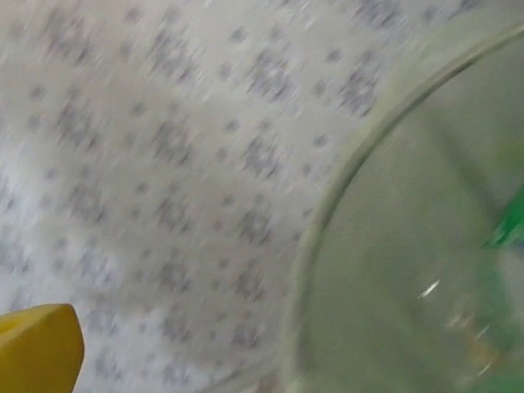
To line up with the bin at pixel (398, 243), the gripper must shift right.
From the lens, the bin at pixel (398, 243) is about 26 cm away.
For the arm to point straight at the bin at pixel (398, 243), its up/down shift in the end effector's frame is 8 cm down.
